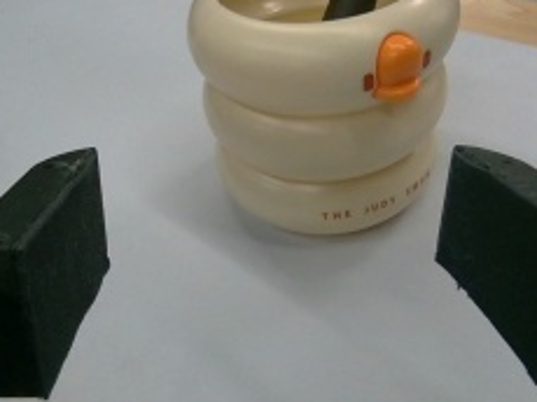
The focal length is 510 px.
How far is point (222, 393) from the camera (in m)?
0.183
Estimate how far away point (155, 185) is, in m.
0.269
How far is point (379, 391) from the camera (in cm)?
17.5
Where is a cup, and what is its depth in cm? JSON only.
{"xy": [325, 92], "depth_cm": 17.0}
